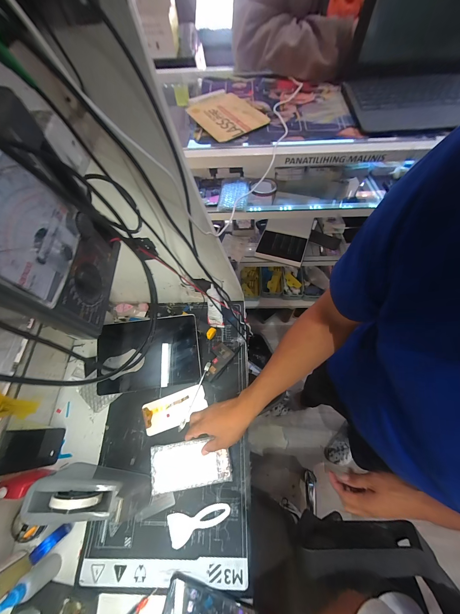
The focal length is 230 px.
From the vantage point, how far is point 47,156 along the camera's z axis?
0.178 metres

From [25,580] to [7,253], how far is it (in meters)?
0.622

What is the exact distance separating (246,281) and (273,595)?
41.18 inches

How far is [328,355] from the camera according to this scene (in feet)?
1.354

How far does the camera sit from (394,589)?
1.803 feet

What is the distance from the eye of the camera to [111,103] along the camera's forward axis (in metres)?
0.238

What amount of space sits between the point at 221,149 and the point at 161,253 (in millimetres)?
273

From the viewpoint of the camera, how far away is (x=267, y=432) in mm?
1183

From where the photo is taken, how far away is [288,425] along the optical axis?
1.186m

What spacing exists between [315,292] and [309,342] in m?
0.762

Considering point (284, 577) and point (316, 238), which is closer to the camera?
point (284, 577)

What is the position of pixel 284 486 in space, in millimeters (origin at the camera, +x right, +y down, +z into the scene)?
(256, 843, 1066)

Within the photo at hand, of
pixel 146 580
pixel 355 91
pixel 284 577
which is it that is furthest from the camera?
pixel 355 91

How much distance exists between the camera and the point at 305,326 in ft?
1.294

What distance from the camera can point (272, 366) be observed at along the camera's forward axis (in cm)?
41.9

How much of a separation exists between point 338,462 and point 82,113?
141.6cm

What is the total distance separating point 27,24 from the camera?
130 mm

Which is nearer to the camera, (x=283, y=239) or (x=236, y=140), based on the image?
(x=236, y=140)

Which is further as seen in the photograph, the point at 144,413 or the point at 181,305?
the point at 181,305

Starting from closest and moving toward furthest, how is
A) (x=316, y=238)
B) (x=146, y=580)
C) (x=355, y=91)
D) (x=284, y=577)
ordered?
(x=146, y=580) → (x=284, y=577) → (x=355, y=91) → (x=316, y=238)

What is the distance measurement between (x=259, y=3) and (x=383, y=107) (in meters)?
0.475

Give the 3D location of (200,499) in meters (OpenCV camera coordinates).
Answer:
(-0.060, 0.398, 0.470)

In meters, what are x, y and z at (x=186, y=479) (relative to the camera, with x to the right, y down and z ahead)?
(-0.091, 0.360, 0.474)
